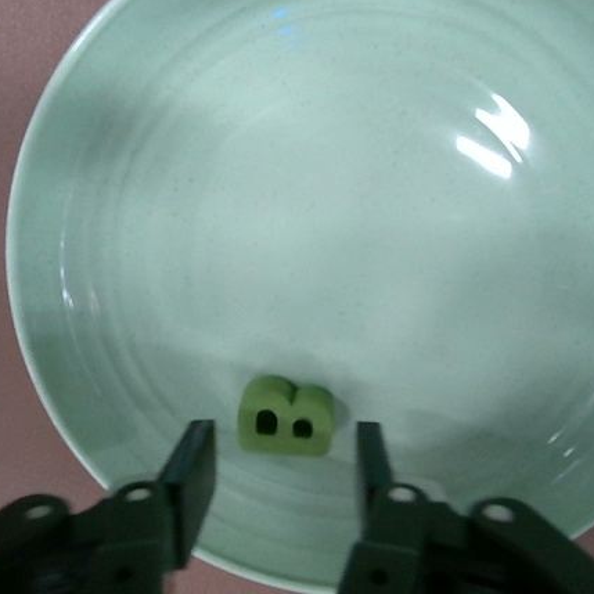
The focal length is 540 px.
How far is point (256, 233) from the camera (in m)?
0.166
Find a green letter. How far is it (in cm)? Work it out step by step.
Location: (287, 417)
Endpoints: (239, 411), (335, 421)
Apparent size = √((335 - 239)² + (421 - 411)²) = 97 px
Actual size ≈ 3.1 cm
Depth = focal length · actual size / apparent size = 540 · 3.1 / 97 = 17.3 cm
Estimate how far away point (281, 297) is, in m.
0.170
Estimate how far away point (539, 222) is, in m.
0.159
